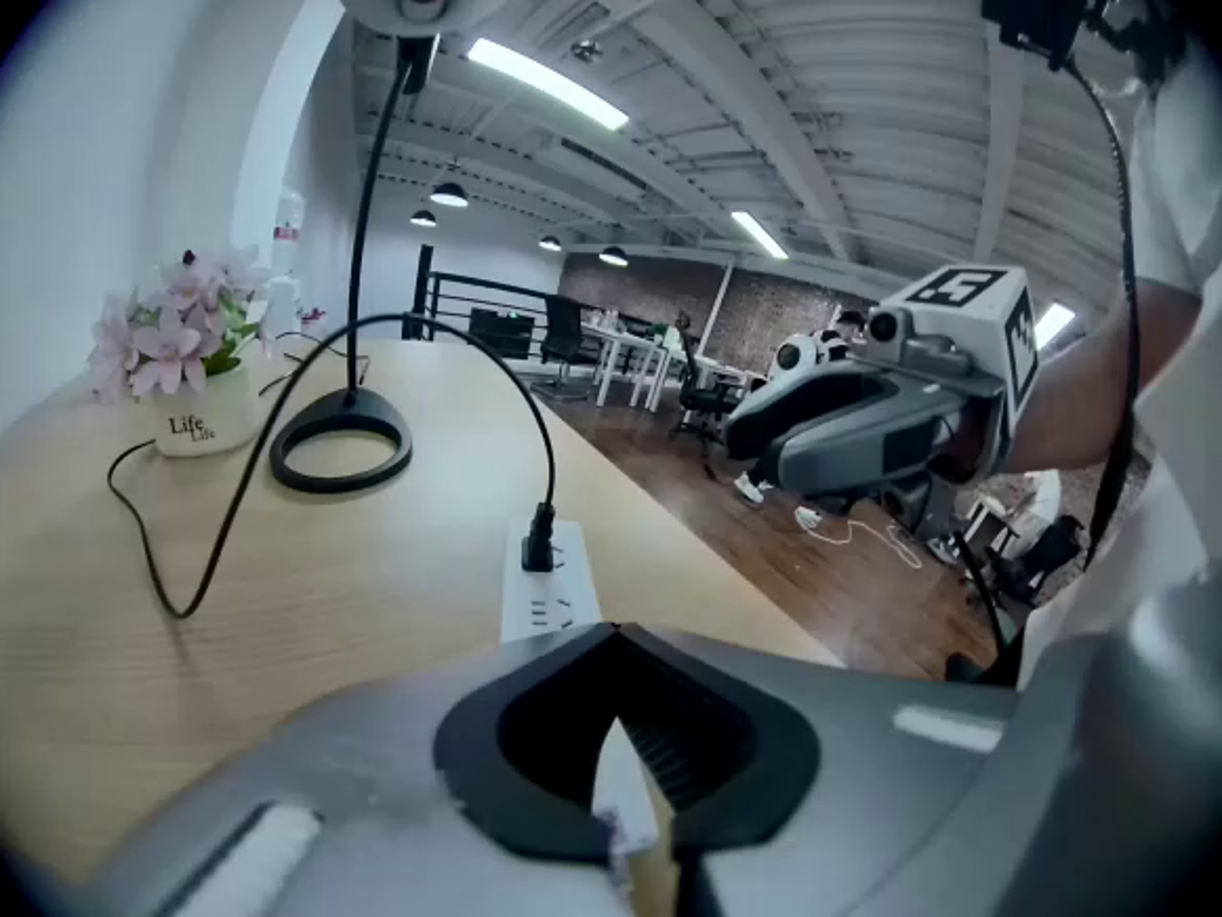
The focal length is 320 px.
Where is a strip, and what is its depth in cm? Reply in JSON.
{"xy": [550, 596], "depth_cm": 17.9}
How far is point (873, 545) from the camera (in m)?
2.009
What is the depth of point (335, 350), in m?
0.526
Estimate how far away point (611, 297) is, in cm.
482.6
